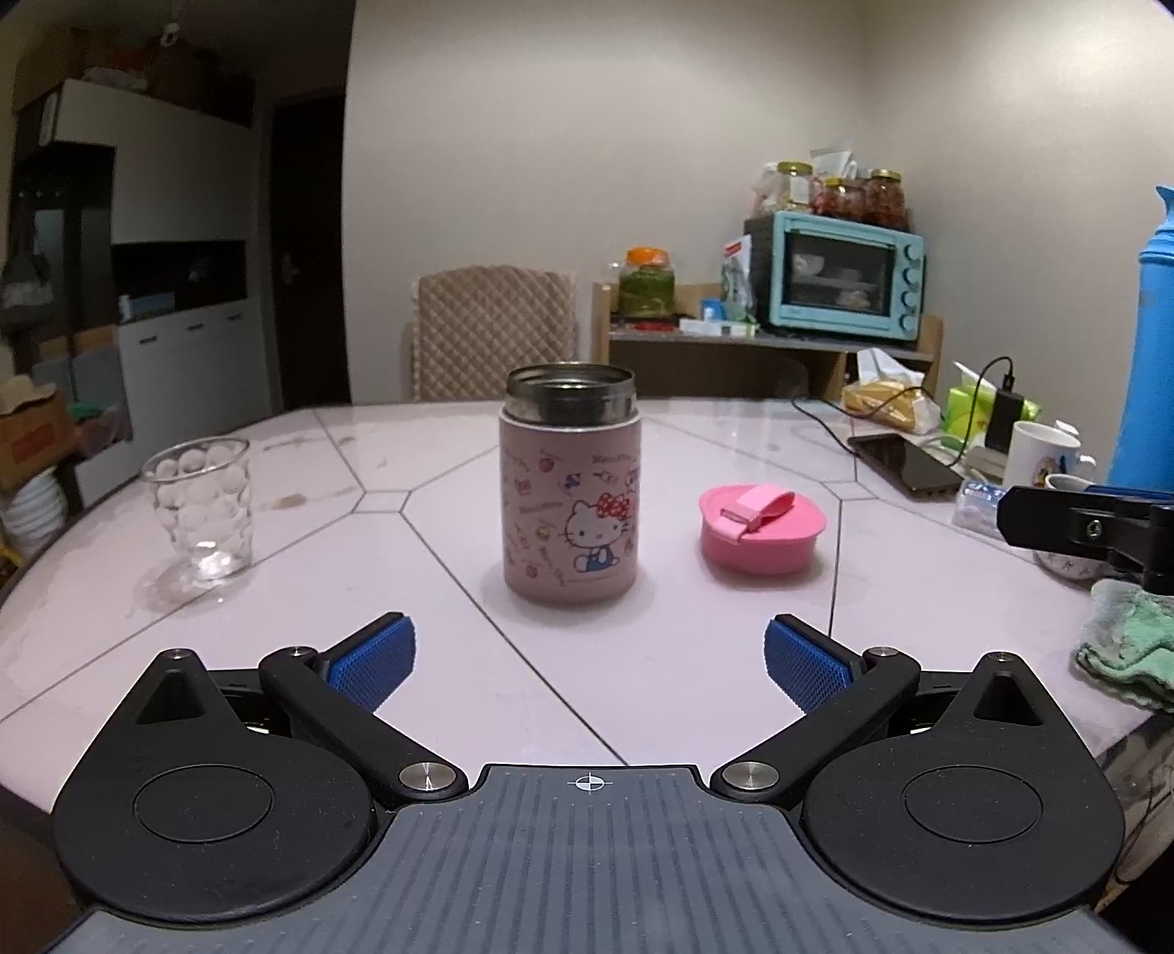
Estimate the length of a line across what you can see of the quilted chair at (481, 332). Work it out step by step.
Physical size ≈ 44.4 cm
Endpoints: (405, 335), (580, 330)
Apparent size = sqrt((580 - 405)^2 + (335 - 330)^2) = 175 px
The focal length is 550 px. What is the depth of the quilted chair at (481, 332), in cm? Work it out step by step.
Distance from the camera = focal length * physical size / apparent size = 550 * 44.4 / 175 = 139.5 cm
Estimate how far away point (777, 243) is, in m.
1.145
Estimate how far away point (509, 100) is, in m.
1.219
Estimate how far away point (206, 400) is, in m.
2.198
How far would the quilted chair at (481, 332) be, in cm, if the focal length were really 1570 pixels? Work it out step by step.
Distance from the camera = focal length * physical size / apparent size = 1570 * 44.4 / 175 = 398.3 cm
